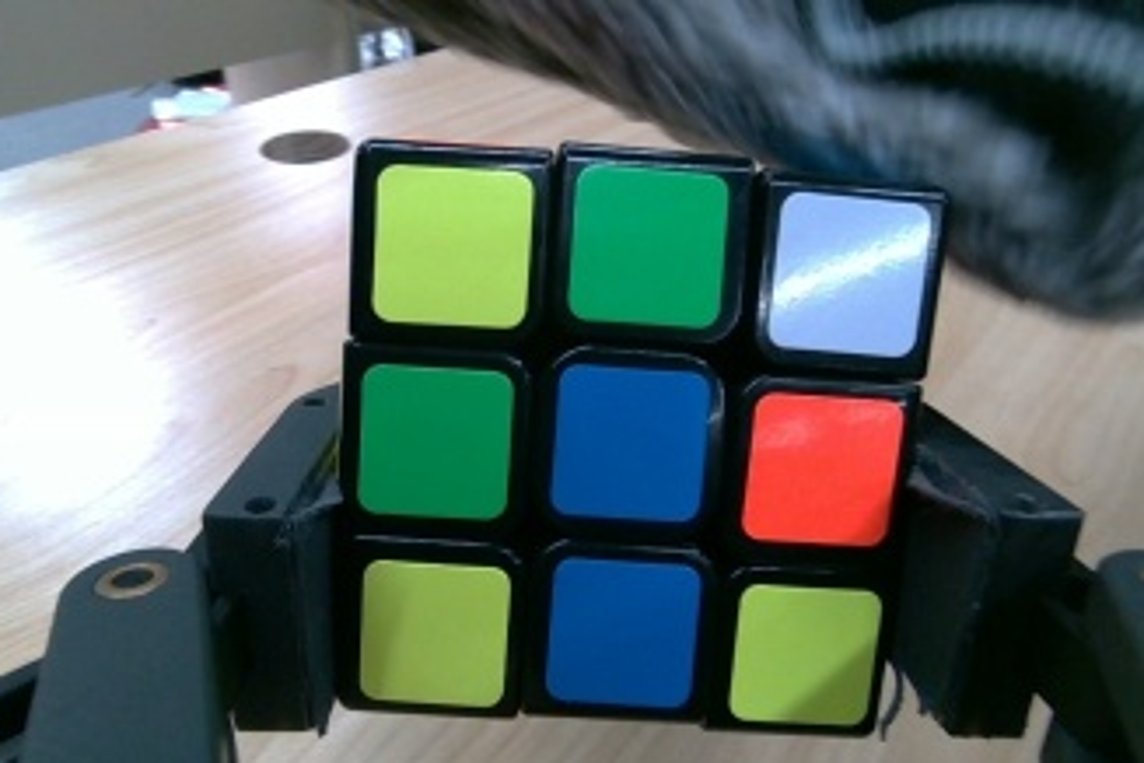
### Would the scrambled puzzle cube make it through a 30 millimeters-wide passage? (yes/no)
No.

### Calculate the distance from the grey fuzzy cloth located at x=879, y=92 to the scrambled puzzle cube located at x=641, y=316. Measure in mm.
About 46 millimeters.

